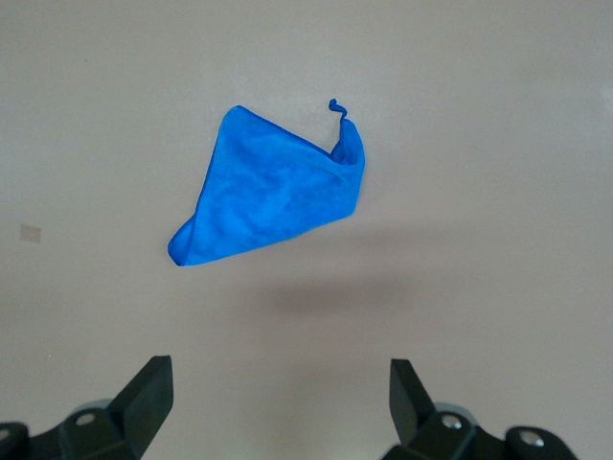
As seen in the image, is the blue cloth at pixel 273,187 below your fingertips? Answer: No.
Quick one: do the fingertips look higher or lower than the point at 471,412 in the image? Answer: In the image, the fingertips appear higher than the point at 471,412.
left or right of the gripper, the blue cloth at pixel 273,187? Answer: Left for the blue cloth at pixel 273,187.
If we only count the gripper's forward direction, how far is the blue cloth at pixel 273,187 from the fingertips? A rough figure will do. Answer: Roughly 37 cm.
